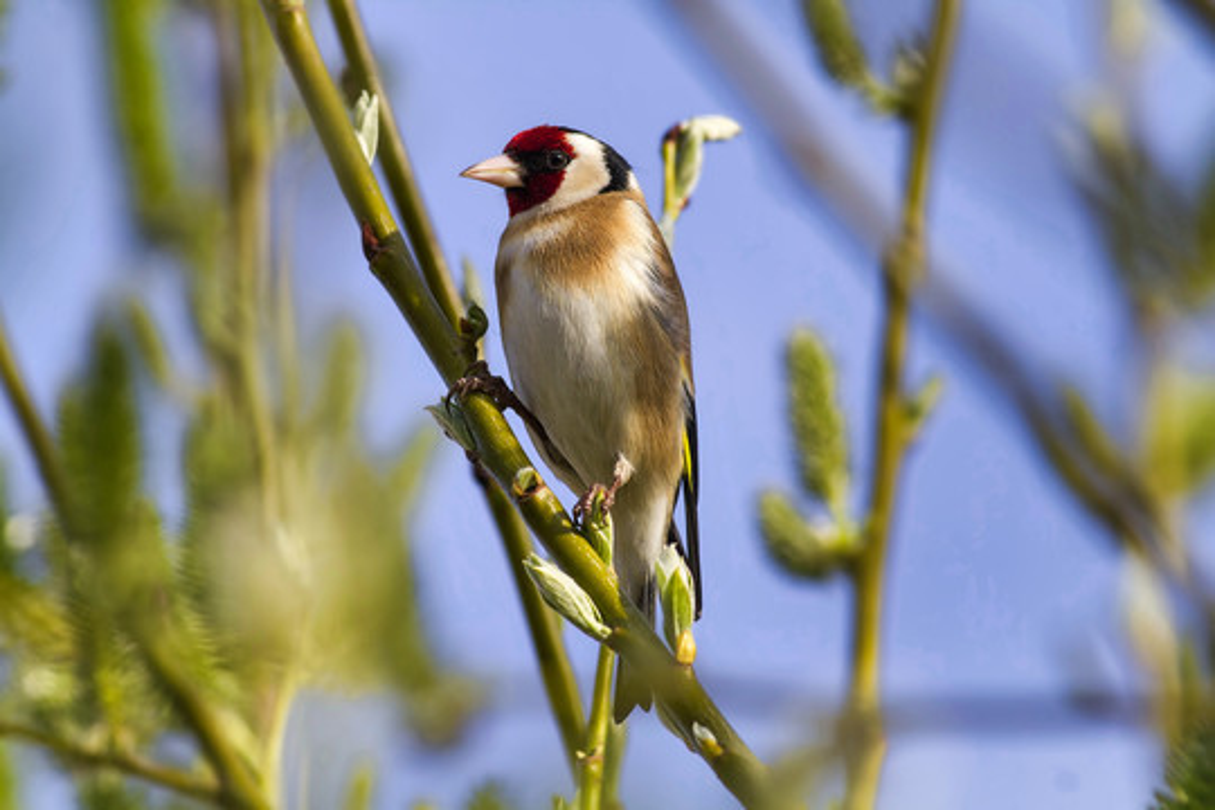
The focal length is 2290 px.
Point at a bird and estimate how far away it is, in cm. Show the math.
Location: (601, 349)
Edges: (547, 124), (651, 700)
Span in pixels = sqrt((651 - 547)**2 + (700 - 124)**2) = 585 px
True span ~ 11.8 cm
Distance = focal length * true span / span in pixels = 2290 * 11.8 / 585 = 46.2 cm
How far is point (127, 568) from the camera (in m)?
0.275
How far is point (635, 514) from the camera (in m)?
0.473
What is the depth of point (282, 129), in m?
0.408
